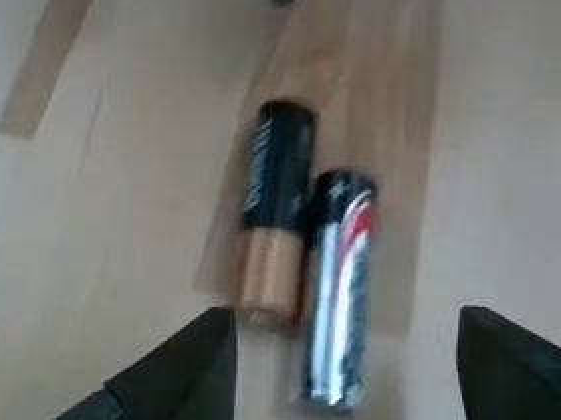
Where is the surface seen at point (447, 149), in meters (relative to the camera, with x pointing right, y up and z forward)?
(0.040, 0.014, 0.155)

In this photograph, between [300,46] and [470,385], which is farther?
[300,46]

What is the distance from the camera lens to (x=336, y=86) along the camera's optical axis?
160 millimetres

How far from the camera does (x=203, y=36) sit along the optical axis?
163 mm

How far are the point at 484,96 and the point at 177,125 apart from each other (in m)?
0.077

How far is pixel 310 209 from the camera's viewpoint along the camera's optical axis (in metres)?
0.134

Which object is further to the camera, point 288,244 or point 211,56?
point 211,56

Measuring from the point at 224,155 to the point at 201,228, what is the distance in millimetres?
19

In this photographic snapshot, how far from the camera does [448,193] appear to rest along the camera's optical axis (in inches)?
5.90

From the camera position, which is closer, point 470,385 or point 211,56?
point 470,385

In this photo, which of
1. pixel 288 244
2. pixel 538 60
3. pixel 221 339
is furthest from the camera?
pixel 538 60

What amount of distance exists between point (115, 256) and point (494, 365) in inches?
3.16

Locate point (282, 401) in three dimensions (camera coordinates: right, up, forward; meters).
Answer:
(0.000, -0.037, 0.125)

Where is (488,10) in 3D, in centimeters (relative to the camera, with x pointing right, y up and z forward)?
(5.7, 5.4, 17.7)

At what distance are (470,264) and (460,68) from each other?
0.179 feet

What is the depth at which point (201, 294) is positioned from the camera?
133 millimetres

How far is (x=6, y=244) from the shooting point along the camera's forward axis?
0.133m

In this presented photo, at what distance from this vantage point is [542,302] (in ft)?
0.459

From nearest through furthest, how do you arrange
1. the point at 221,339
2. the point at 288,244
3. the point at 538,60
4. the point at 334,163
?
the point at 221,339, the point at 288,244, the point at 334,163, the point at 538,60

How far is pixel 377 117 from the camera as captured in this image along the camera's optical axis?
0.515 feet

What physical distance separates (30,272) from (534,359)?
3.83 inches

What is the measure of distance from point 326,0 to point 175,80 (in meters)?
0.047

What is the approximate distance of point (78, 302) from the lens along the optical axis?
0.130 metres
